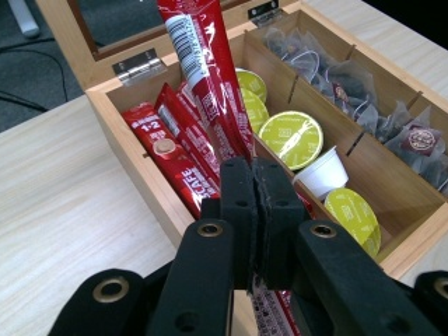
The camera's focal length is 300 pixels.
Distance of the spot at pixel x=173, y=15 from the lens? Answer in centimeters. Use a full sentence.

The spot at pixel x=173, y=15 has a depth from the camera of 11.6cm.

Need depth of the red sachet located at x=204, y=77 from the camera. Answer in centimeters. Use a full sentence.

The camera sees the red sachet located at x=204, y=77 at a depth of 11.8cm.

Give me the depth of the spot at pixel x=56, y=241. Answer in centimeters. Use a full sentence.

The z-distance from the camera to the spot at pixel x=56, y=241 is 24.5cm.

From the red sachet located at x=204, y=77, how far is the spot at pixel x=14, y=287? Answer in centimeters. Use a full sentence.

As the crow flies, the red sachet located at x=204, y=77 to the spot at pixel x=14, y=287 is 22.3cm.

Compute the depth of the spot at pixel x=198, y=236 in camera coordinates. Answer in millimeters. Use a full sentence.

The spot at pixel x=198, y=236 lies at roughly 71mm from the camera.

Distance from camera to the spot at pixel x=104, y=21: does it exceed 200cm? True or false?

false

